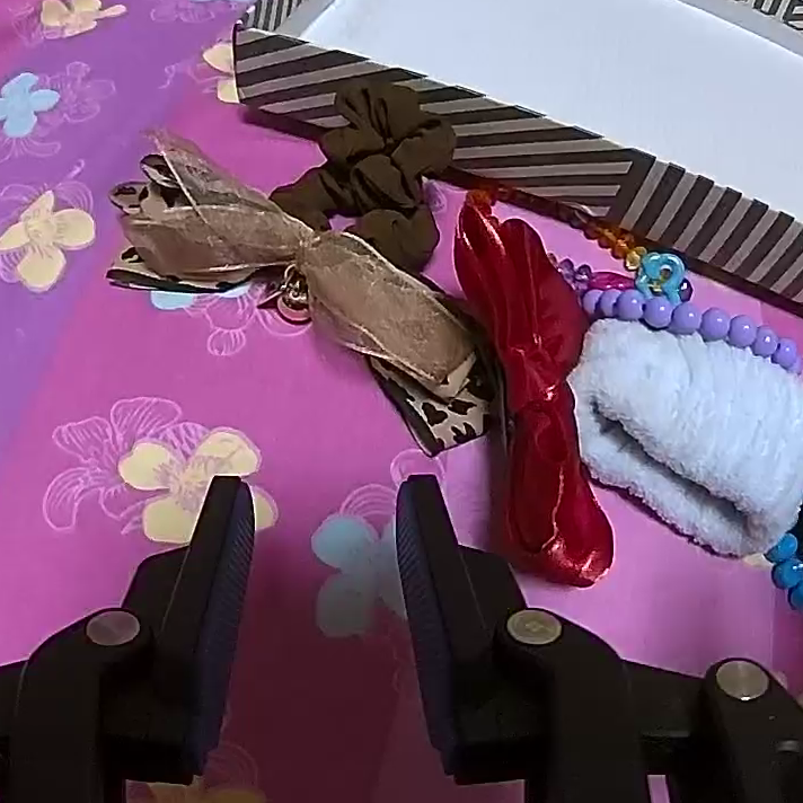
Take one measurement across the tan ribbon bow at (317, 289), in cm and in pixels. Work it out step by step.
True span ≈ 10.4 cm
Opposite edges: (167, 204), (466, 373)
Span in the image = sqrt((466 - 167)^2 + (373 - 204)^2) = 343 px
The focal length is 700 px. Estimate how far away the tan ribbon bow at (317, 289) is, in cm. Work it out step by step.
Distance = focal length * true span / span in the image = 700 * 10.4 / 343 = 21.2 cm
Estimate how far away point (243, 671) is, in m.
0.16
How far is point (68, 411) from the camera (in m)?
0.20
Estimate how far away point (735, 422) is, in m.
0.17
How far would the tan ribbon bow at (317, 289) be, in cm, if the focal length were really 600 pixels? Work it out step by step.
Distance = focal length * true span / span in the image = 600 * 10.4 / 343 = 18.2 cm
